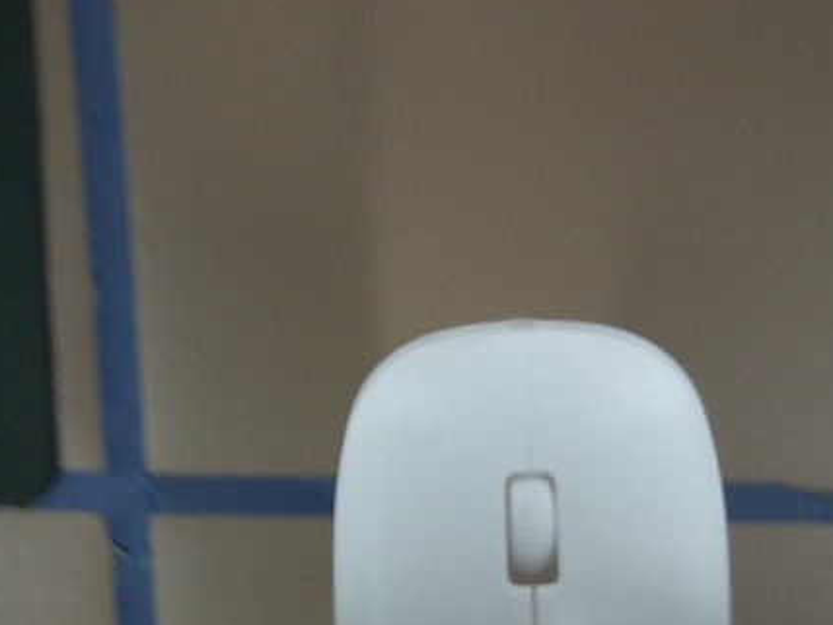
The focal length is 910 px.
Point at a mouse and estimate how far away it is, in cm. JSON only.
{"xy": [530, 524], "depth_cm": 13.5}
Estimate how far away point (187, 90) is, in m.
0.193
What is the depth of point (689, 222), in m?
0.201
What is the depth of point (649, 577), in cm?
13.6
